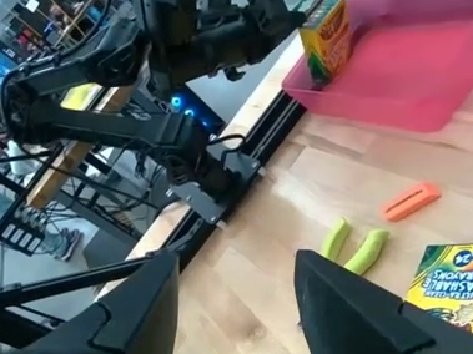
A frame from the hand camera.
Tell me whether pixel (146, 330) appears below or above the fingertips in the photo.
Below

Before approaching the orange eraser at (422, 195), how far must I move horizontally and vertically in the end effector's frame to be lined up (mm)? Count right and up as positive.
(215, -86)

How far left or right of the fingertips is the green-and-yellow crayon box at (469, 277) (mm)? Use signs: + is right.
197

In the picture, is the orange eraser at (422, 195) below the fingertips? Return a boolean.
False

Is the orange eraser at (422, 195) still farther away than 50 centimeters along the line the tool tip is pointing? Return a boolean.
False

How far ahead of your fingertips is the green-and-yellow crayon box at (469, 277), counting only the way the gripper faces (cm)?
17.7

